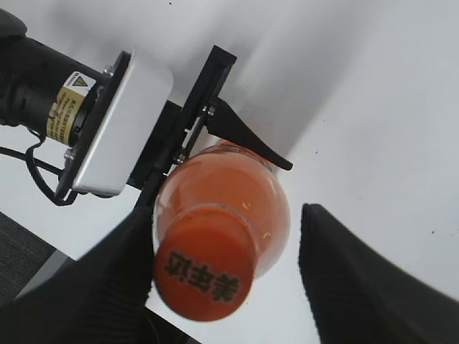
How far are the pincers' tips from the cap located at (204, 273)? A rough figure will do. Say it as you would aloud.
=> two centimetres
